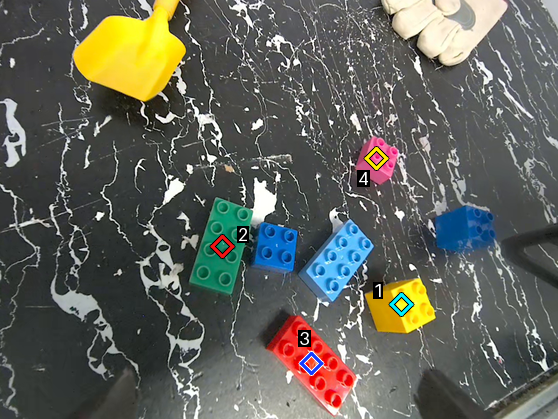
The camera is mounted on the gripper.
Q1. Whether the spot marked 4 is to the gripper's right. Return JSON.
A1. {"answer": true}

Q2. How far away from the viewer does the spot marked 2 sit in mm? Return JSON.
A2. {"answer_mm": 215}

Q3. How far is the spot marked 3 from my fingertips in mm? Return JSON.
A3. {"answer_mm": 128}

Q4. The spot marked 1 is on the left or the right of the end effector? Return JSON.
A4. {"answer": "right"}

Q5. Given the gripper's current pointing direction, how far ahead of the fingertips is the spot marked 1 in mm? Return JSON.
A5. {"answer_mm": 114}

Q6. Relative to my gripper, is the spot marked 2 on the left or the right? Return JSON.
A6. {"answer": "left"}

